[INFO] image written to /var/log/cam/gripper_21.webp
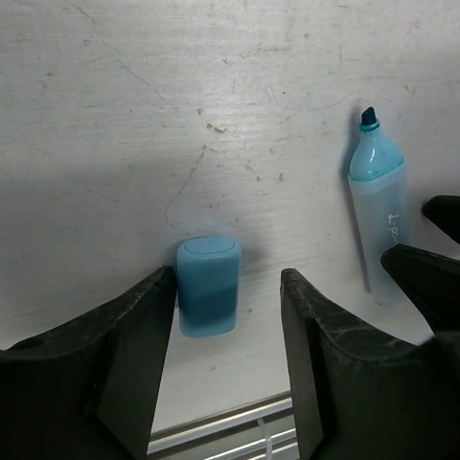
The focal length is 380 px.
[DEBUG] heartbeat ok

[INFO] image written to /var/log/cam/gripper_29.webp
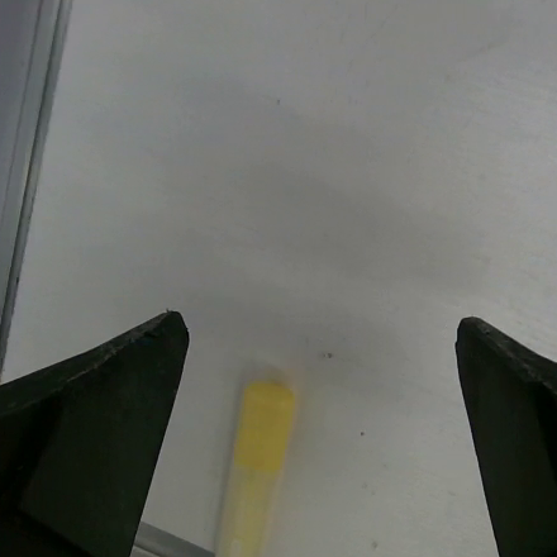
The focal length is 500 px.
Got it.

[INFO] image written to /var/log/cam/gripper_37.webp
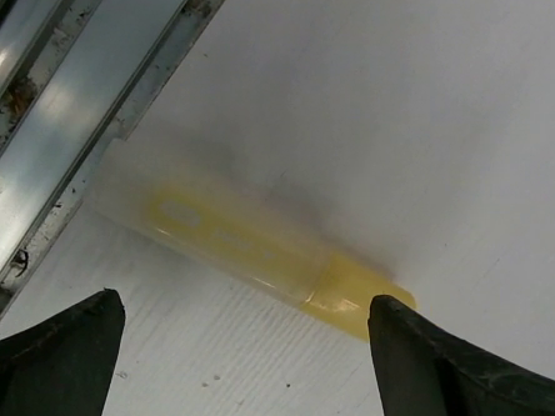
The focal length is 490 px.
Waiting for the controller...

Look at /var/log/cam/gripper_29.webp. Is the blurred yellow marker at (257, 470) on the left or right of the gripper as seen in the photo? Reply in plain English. Left for the blurred yellow marker at (257, 470).
